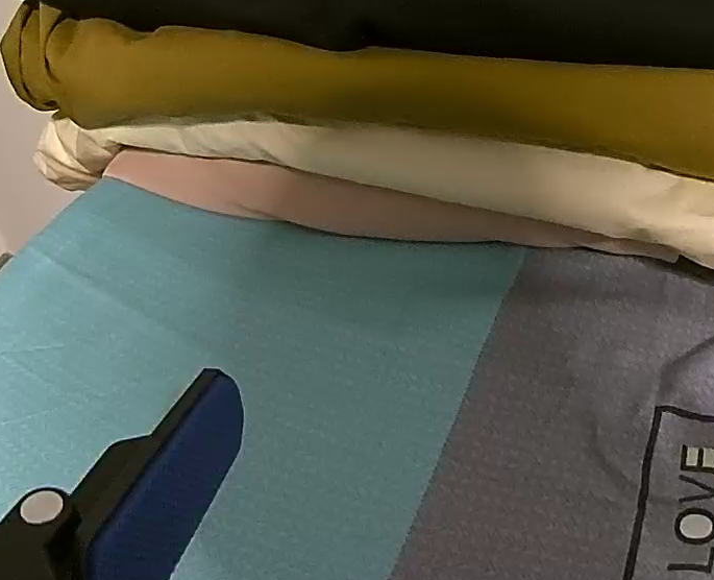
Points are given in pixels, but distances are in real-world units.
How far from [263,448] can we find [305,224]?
0.346 ft

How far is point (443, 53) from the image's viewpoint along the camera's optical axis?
8.59 inches

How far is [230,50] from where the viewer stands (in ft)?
0.813

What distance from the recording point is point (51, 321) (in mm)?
260

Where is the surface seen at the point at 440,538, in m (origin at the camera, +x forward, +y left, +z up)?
(0.191, -0.023, -0.079)

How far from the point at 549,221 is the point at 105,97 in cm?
21.4

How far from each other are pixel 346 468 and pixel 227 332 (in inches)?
3.03

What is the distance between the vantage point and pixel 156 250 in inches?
11.22

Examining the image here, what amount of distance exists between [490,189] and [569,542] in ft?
0.430

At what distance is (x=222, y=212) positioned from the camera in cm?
29.8

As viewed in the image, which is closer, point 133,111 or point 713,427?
point 713,427

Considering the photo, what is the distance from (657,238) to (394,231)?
10.9cm

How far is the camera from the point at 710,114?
19.6 centimetres

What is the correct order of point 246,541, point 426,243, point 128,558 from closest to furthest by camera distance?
point 128,558, point 246,541, point 426,243

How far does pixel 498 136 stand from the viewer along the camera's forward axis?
22.1 cm

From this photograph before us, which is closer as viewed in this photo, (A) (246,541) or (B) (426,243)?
(A) (246,541)

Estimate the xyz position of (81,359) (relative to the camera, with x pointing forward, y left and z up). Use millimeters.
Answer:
(248, 114, -31)

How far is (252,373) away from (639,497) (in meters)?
0.144

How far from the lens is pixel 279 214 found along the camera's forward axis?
0.286m

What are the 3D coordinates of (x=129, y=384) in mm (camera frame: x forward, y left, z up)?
(239, 89, -38)

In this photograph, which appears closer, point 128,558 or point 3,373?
point 128,558

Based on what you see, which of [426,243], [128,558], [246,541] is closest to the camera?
[128,558]

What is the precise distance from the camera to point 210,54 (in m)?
0.252
